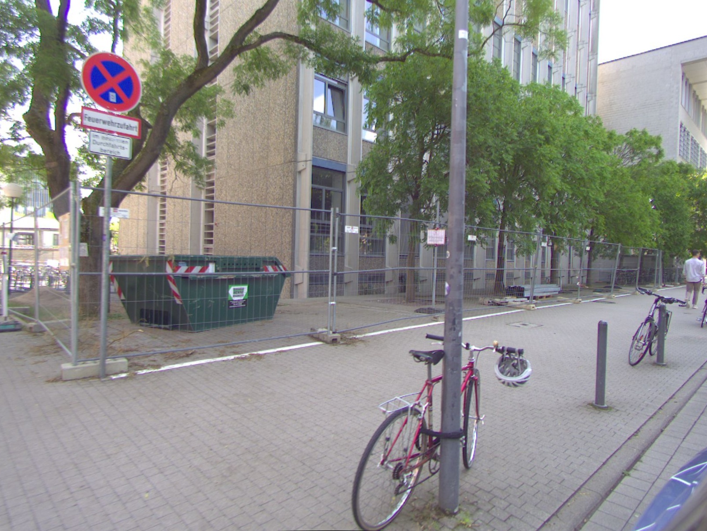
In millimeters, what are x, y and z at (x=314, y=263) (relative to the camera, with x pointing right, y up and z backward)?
(-1572, 58, -17458)

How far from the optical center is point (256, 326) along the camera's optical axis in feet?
25.0

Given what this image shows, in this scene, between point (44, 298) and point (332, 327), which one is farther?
point (44, 298)

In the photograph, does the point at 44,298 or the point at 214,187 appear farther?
the point at 214,187

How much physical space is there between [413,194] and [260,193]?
24.8 feet

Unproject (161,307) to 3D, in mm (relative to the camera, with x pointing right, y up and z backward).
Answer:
(-3089, -652, -6939)

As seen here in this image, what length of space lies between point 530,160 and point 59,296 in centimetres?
1582

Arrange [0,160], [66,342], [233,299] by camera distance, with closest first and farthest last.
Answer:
[66,342] < [233,299] < [0,160]

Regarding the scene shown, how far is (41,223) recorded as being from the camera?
63.4 meters

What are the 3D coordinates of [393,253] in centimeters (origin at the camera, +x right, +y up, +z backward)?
(183, 53, -2045)

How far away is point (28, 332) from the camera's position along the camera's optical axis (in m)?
7.10

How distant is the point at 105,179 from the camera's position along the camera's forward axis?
1153cm

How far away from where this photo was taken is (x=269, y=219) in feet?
57.9

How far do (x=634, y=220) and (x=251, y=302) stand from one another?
17.4 m

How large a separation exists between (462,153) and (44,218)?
77246mm

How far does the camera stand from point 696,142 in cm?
4264

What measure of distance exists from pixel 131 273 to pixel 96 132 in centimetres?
321

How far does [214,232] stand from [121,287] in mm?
14045

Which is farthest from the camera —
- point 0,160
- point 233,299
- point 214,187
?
point 214,187

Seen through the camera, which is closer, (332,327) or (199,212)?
(332,327)

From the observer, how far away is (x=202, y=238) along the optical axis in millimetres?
21795

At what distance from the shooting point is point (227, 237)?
20.0 m

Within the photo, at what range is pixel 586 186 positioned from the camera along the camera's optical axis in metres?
14.5
